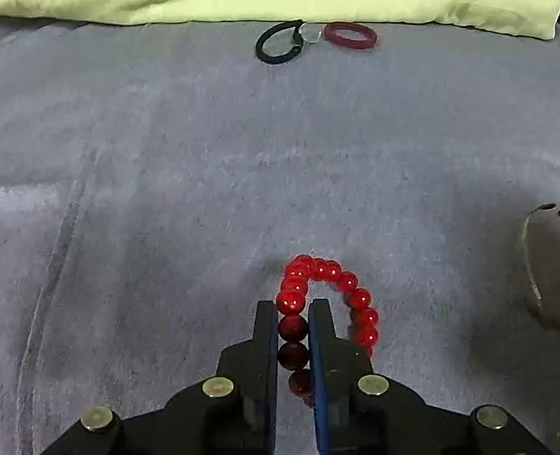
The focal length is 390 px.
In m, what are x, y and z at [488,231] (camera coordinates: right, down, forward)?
(0.120, 0.003, 0.201)

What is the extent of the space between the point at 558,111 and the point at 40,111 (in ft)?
1.490

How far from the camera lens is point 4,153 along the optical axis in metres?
0.225

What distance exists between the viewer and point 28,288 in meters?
0.170

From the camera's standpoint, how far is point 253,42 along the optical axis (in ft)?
1.017

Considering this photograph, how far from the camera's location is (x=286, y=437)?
13.9 cm

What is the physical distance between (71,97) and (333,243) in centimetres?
23.0

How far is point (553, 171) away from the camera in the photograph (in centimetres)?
23.8

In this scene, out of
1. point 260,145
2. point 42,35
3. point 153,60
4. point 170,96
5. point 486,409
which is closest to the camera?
point 486,409

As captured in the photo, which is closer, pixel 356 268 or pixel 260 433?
pixel 260 433

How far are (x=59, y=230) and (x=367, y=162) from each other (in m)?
0.184

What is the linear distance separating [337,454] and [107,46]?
1.192 feet

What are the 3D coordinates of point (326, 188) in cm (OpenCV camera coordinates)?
(2.6, -2.2, 21.4)

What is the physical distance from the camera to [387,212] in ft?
0.674

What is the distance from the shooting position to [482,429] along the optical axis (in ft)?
0.195

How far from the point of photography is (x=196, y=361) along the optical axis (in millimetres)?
156

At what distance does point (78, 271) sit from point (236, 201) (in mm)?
92

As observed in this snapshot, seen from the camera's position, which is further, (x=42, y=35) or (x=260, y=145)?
(x=42, y=35)

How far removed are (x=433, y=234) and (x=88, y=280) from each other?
7.12 inches

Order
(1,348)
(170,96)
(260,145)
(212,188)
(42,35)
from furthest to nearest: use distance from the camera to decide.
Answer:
(42,35), (170,96), (260,145), (212,188), (1,348)

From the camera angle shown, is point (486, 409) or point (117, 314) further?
point (117, 314)

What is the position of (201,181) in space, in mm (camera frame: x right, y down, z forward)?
(-44, -26, 215)

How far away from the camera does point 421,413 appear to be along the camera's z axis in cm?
6.6
